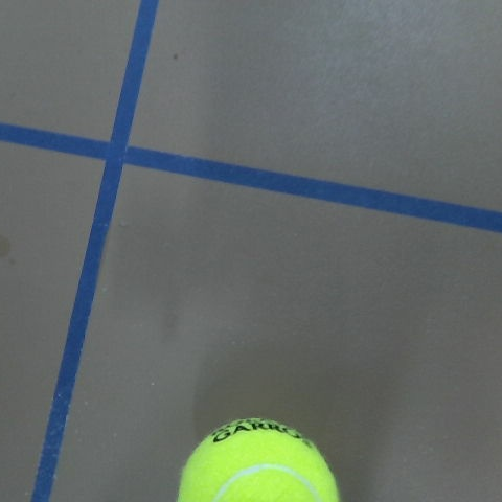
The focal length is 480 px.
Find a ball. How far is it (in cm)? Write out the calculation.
Pixel: (254, 459)
Opposite edges: (187, 460), (324, 460)
Span in pixels = 324 - 187 = 137 px
Actual span: about 6.0 cm
Depth = focal length * actual span / span in pixels = 480 * 6.0 / 137 = 21.0 cm
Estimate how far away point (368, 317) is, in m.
0.244
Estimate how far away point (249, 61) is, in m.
0.256
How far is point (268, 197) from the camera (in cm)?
25.2
